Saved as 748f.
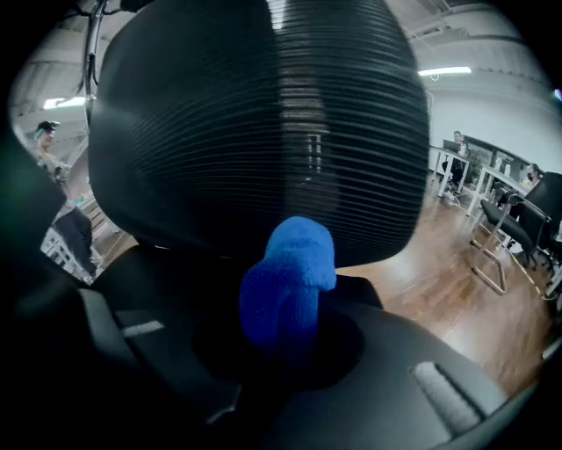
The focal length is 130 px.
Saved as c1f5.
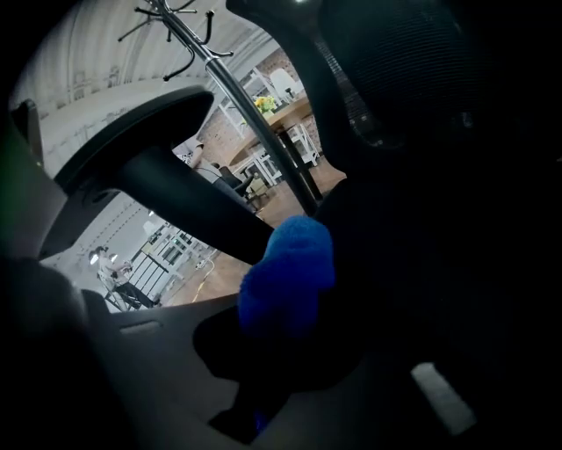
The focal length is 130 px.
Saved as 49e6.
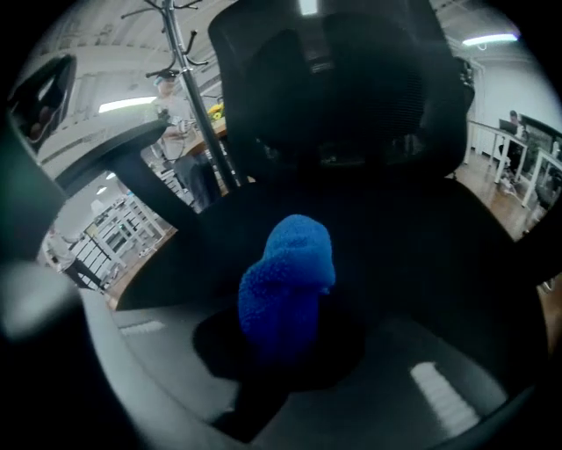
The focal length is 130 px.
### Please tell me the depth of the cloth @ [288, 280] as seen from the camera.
5.9 cm

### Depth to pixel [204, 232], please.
21.8 cm

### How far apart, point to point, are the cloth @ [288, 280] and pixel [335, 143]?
26.1 cm

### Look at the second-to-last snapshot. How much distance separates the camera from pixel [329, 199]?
20.5 cm

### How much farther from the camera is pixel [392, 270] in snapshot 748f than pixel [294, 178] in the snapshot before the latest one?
27.7 cm

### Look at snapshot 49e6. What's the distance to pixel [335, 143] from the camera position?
22.0 cm

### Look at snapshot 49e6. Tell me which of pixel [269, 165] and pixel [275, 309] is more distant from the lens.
pixel [269, 165]

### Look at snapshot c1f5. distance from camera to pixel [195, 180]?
11.1 cm

